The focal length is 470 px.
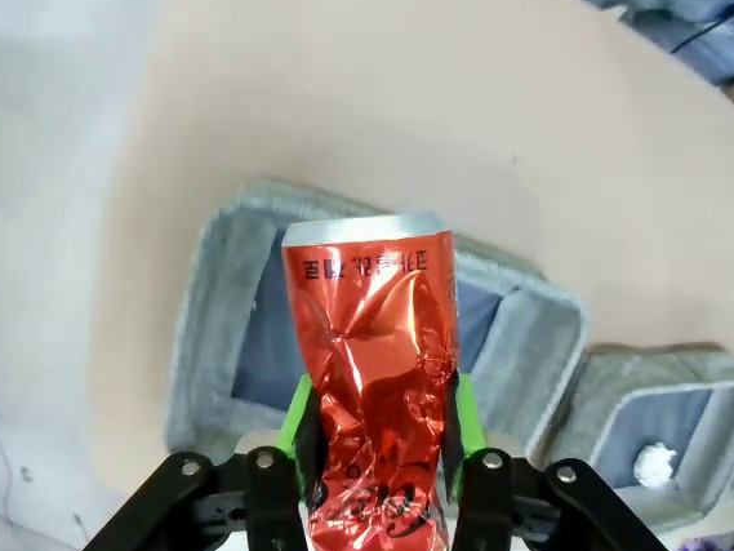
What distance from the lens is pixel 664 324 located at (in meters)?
0.514

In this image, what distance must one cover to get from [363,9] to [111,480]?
0.492 m

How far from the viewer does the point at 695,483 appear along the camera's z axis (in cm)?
48.0

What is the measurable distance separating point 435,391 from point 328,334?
0.118 feet

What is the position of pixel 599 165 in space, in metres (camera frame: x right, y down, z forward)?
(0.250, -0.119, 0.454)

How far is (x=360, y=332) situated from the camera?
13.0 cm

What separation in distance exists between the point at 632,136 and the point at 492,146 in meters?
0.196

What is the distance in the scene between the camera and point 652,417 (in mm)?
496

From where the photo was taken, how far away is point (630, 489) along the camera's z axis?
497 mm

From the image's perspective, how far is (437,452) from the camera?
13.5cm

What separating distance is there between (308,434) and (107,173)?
0.313 meters

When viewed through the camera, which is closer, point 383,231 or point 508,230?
point 383,231

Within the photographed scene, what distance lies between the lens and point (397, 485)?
0.442 feet

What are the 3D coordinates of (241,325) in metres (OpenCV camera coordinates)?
(-0.105, 0.042, 0.381)

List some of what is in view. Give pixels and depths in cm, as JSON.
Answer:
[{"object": "crushed red can", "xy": [377, 441], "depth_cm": 13.3}]

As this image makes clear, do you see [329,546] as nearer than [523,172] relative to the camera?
Yes

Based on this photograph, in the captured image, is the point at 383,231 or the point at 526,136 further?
the point at 526,136

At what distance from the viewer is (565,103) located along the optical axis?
1.420 ft
